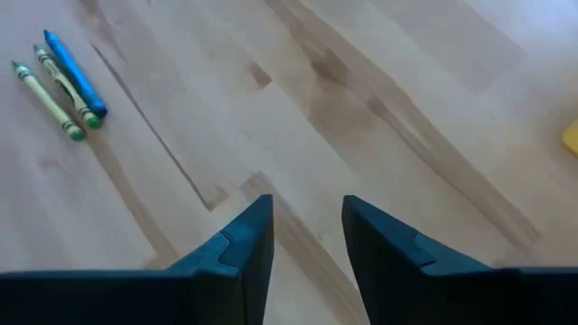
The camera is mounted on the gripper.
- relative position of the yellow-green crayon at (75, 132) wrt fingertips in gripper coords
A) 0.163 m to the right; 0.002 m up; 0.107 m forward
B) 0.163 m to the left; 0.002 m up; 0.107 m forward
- B
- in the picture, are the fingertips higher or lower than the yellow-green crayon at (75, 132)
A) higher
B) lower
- B
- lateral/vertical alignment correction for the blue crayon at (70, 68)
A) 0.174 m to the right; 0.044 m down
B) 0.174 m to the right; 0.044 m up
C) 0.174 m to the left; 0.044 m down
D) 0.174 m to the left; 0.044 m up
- D
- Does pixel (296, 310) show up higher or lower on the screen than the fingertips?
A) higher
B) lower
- B
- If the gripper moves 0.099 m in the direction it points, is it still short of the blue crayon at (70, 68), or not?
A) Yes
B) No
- A
